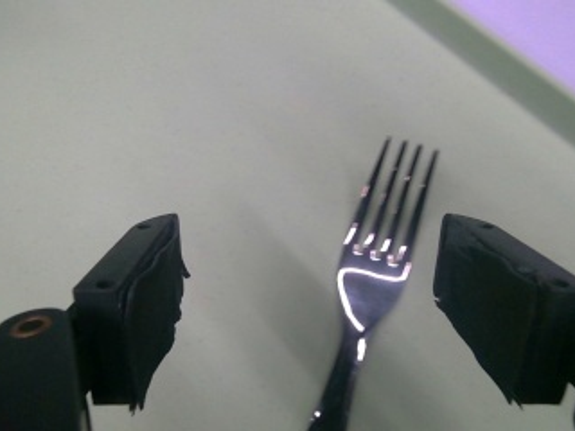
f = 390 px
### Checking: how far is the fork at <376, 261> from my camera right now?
approximately 0.149 metres

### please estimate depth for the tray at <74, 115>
approximately 0.177 metres

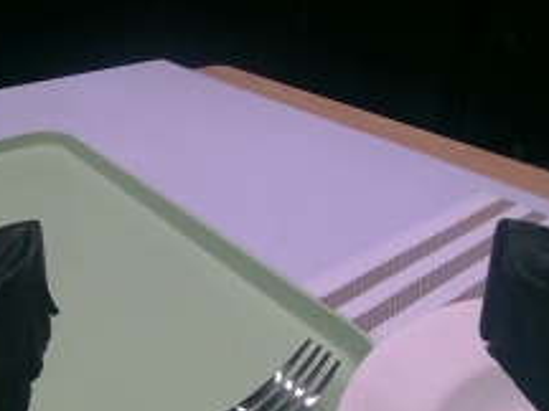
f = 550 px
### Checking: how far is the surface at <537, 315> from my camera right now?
approximately 0.084 metres

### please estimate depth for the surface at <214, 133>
approximately 0.525 metres

